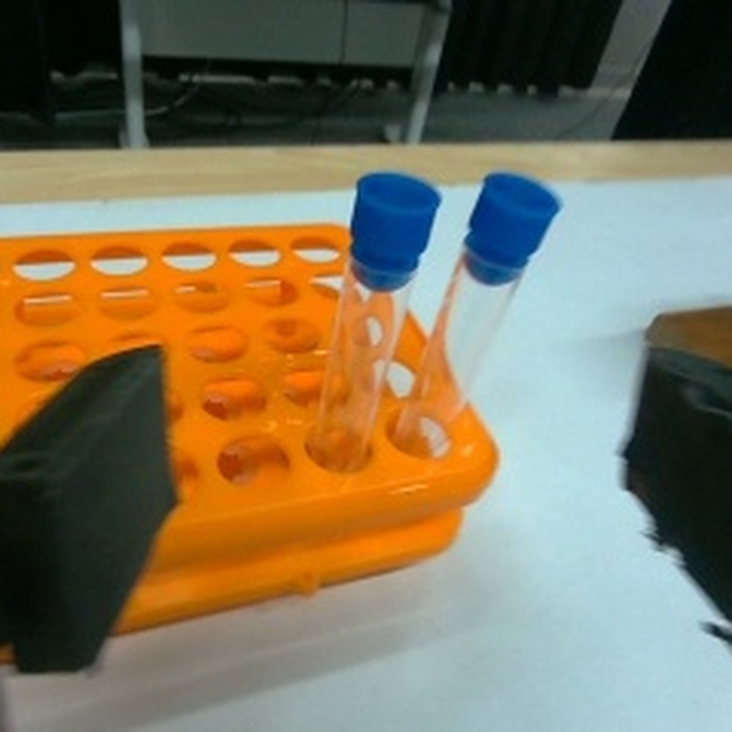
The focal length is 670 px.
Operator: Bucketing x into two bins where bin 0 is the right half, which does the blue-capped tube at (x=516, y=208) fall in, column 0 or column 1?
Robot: column 0
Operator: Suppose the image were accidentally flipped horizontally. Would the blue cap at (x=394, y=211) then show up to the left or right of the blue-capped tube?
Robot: right
